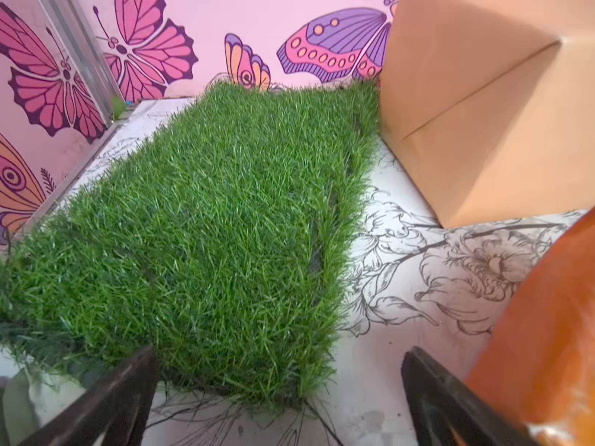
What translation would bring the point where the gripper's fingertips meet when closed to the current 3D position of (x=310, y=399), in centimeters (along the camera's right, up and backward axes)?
(1.3, -4.2, -4.5)

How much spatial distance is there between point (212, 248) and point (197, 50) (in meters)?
0.361

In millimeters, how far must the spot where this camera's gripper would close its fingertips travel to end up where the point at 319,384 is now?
64

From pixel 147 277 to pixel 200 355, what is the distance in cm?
5.7

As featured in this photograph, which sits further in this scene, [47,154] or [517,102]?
[47,154]

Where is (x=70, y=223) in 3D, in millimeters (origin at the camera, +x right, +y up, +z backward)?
(-158, 0, -163)

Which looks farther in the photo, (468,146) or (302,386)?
(468,146)

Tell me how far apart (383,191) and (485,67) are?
4.40 inches

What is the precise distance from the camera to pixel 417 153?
0.236 m

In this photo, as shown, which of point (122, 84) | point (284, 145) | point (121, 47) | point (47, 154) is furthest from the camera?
point (122, 84)

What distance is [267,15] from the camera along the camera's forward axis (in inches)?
14.10

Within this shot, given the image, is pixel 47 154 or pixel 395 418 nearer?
pixel 395 418

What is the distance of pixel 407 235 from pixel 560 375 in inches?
5.31

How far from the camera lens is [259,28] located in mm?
368

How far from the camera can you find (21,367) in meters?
0.136

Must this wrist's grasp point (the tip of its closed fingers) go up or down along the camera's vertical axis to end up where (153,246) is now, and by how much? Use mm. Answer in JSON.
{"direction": "up", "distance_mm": 34}

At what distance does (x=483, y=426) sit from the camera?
2.65 inches

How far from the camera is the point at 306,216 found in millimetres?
184

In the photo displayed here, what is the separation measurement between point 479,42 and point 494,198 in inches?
3.84

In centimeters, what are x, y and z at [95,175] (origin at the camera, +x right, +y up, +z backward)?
(-22.6, 4.9, -26.4)

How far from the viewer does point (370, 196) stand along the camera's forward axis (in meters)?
0.243

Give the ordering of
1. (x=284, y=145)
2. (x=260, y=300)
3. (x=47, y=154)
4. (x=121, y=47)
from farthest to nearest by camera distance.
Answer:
(x=121, y=47)
(x=47, y=154)
(x=284, y=145)
(x=260, y=300)

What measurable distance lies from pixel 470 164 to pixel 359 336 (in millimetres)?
133

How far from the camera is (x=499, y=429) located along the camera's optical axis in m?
0.066

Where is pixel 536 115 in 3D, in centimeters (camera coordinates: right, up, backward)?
(12.7, 5.4, -14.2)

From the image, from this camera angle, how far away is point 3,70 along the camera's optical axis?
0.860 feet

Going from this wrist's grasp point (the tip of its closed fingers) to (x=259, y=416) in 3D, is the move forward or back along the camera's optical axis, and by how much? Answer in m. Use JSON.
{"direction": "forward", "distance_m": 0.039}
